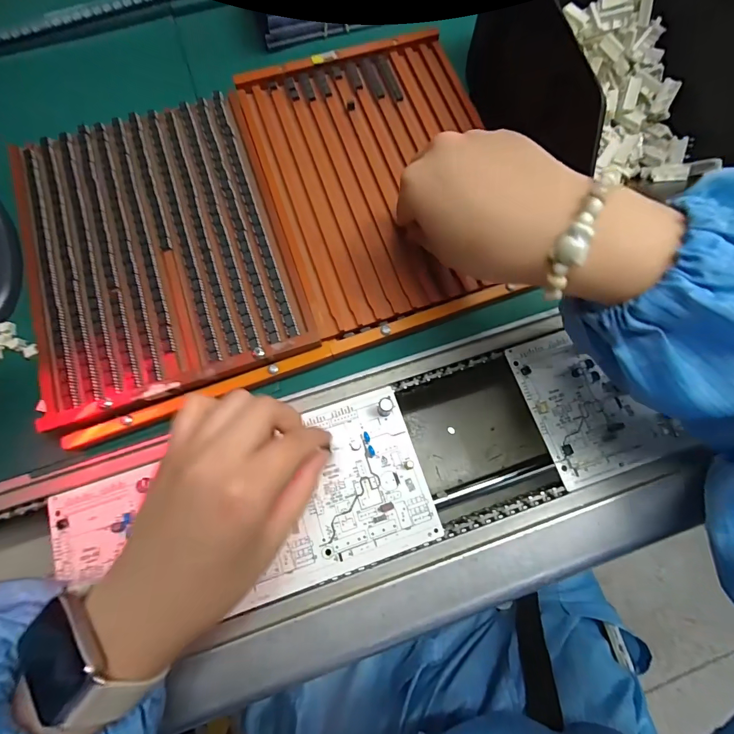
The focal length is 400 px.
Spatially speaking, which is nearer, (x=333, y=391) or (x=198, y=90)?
(x=333, y=391)

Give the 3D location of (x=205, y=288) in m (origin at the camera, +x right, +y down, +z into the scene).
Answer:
(-0.113, -0.055, 0.280)

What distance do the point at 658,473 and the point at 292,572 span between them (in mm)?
264

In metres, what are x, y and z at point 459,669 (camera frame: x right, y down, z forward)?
(0.078, 0.257, 0.339)

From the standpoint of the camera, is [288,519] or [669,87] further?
[669,87]

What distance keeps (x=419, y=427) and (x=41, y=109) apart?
1.477 ft

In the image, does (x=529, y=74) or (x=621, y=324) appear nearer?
(x=621, y=324)

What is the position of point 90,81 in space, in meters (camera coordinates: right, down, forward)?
(-0.251, -0.259, 0.362)

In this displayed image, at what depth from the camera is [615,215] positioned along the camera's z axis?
6.71 inches

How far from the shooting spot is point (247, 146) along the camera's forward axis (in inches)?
12.49

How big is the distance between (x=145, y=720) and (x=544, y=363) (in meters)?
0.323

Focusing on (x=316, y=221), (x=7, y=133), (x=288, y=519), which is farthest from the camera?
(x=7, y=133)

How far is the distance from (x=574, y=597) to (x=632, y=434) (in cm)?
23.2

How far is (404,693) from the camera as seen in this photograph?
33.1 centimetres

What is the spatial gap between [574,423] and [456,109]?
27.1 centimetres

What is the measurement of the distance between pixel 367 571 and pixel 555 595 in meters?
0.273

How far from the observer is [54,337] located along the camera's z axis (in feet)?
0.883

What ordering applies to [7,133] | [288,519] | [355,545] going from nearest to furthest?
1. [288,519]
2. [355,545]
3. [7,133]

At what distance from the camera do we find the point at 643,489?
272mm

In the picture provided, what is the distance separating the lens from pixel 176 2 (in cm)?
38.3

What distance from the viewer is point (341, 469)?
28.6cm

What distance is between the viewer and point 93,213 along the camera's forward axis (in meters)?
0.296

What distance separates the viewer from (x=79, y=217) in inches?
11.61
